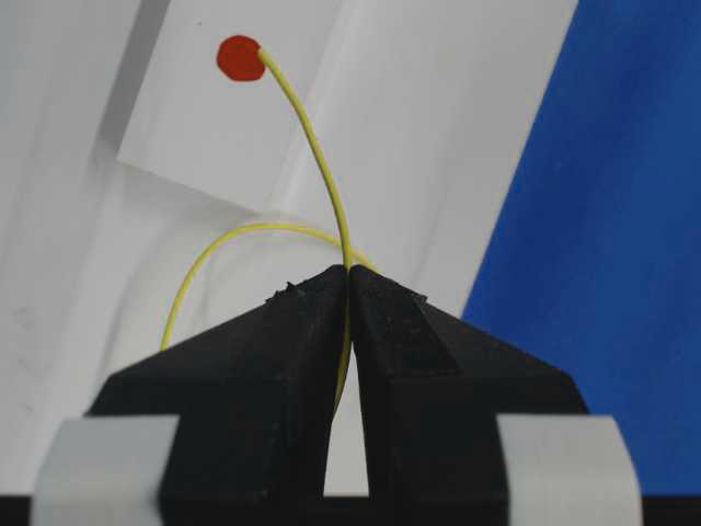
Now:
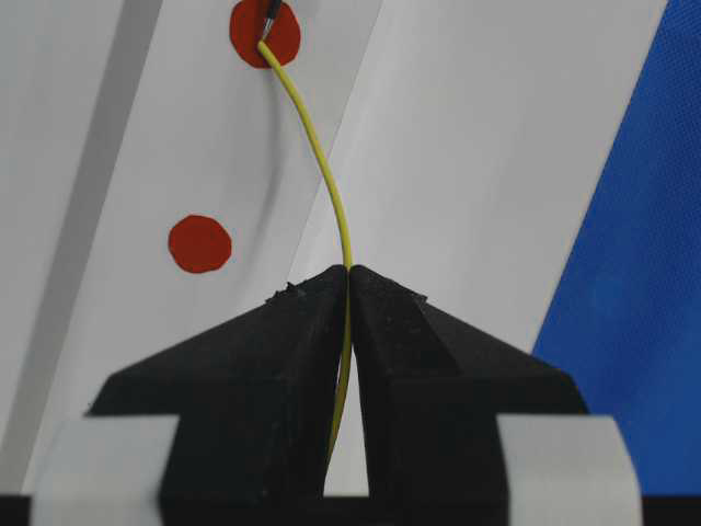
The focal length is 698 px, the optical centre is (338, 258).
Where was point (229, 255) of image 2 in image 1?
out of view
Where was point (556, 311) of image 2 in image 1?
[577, 17]
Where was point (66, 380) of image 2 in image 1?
[182, 0]
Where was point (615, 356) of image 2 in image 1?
[625, 62]
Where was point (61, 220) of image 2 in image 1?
out of view
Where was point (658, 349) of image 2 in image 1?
[661, 59]
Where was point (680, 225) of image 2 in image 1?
out of view
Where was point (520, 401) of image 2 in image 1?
on the gripper
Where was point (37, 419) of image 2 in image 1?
[145, 65]
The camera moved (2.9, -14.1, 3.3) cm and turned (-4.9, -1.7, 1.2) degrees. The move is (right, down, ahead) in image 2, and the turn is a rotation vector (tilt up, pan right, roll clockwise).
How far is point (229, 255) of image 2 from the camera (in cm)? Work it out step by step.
In image 1: out of view, so can't triangulate
Estimated depth ≈ 19.1 cm
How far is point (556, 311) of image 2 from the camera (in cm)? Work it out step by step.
In image 1: (577, 17)
Lens distortion: small
With the camera's turn undone = (577, 17) rotated by (4.9, 1.7, -1.2) degrees = (603, -61)
Disparity in y = -61 - 311 = -372 px
Pixels from centre = -61 - 258 = -319 px
Depth = (focal length · move down - pixels from centre · move ahead) / disparity = (698 · (-14.1) - (-319) · 3.3) / (-372) = (-9841.8 - (-1052.7)) / (-372) = -8789.1 / (-372) = 23.6 cm
